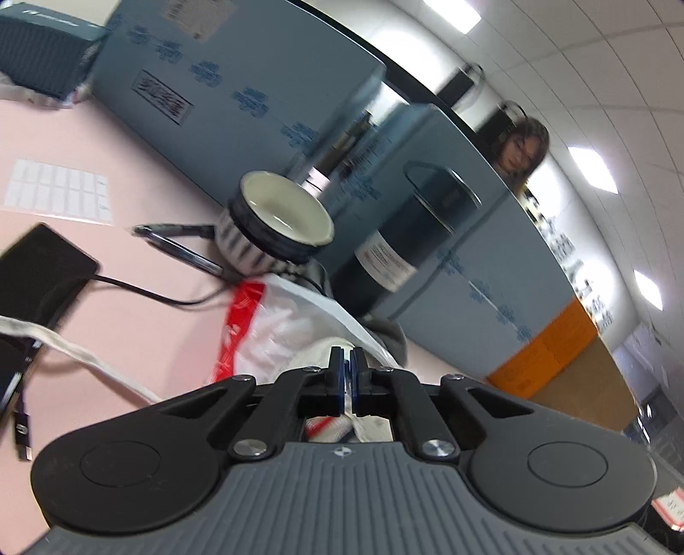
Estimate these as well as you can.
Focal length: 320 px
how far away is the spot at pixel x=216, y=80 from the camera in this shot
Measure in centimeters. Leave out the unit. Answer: 34.9
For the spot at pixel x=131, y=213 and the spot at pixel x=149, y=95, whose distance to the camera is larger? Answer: spot at pixel x=149, y=95
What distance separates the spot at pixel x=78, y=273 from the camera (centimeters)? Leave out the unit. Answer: 17.0
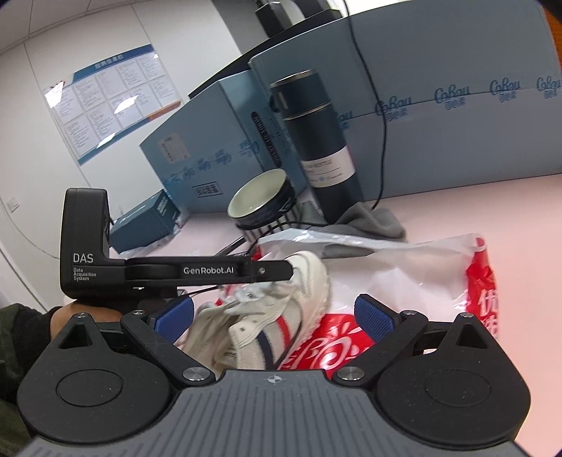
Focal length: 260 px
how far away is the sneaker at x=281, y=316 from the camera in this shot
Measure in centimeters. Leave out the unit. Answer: 21.8
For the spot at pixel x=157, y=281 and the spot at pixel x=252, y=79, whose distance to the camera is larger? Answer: spot at pixel x=252, y=79
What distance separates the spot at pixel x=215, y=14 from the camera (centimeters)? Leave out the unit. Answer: 247.4
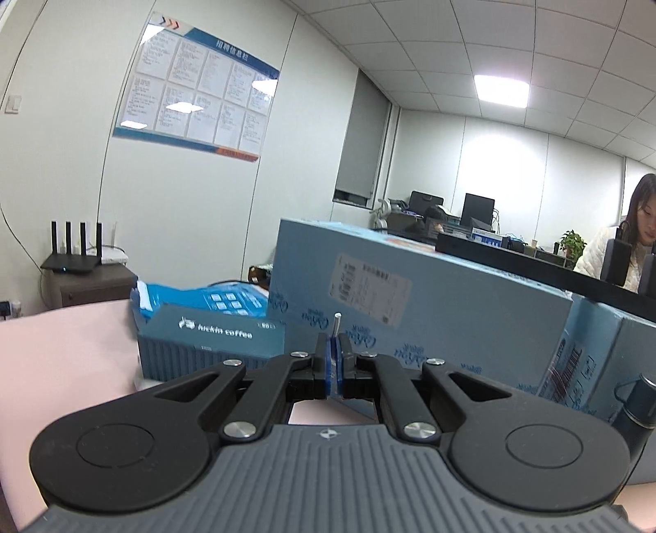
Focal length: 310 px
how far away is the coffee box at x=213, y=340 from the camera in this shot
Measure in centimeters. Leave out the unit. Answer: 40.4
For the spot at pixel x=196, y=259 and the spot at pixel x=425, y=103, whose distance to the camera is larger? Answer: spot at pixel x=425, y=103
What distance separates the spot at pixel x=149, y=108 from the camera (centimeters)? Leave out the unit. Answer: 136.0
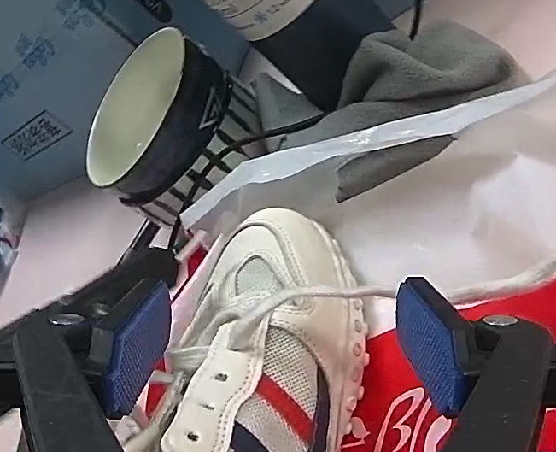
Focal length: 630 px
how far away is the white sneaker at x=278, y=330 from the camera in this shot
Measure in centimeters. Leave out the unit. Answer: 24.3
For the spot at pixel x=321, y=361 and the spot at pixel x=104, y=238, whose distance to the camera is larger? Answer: spot at pixel x=104, y=238
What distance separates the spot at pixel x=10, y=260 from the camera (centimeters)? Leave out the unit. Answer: 69.5
